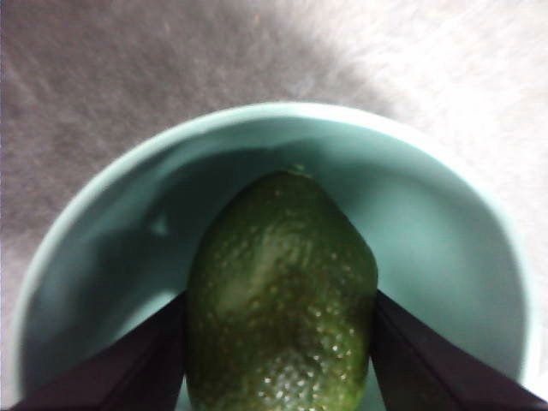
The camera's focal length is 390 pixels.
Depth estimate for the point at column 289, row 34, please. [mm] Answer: 127 millimetres
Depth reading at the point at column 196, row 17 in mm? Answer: 124 millimetres
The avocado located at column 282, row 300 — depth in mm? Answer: 86 millimetres
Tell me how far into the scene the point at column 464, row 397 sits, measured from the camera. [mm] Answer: 68 millimetres
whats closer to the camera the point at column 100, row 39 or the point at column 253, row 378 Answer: the point at column 253, row 378
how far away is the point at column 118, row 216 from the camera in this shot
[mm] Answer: 100 millimetres
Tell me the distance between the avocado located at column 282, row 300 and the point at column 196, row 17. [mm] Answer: 93 millimetres
